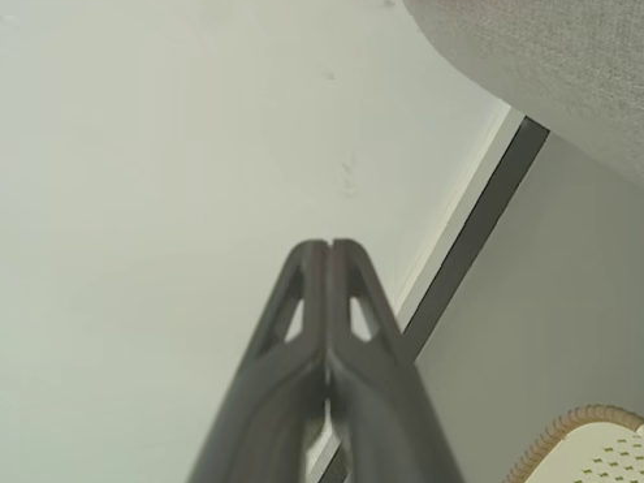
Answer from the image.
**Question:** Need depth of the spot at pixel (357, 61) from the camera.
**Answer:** Depth: 25.8 inches.

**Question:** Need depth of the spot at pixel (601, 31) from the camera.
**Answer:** Depth: 9.6 inches.

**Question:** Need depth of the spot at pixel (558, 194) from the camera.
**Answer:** Depth: 27.7 inches.

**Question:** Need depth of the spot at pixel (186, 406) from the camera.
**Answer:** Depth: 33.2 inches.

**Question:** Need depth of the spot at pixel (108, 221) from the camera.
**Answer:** Depth: 27.5 inches.

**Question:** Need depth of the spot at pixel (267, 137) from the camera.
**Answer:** Depth: 26.7 inches.

